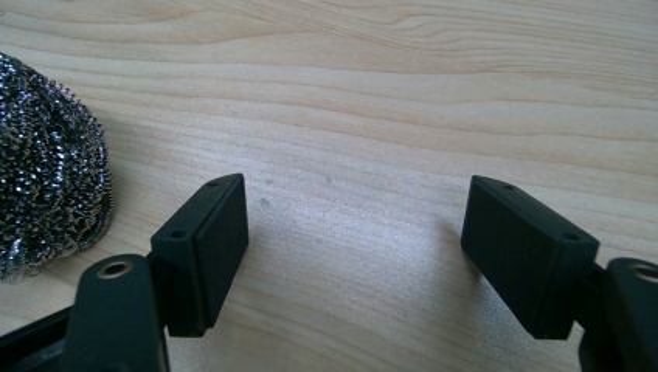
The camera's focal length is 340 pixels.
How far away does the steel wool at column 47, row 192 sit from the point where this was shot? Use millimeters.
83 millimeters.
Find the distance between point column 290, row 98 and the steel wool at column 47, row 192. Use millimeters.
83 millimeters.
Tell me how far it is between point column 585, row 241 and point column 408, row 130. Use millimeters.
74 millimeters.
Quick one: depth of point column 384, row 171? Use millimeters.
119 millimeters.
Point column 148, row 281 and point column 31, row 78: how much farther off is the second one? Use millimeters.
30 millimeters.
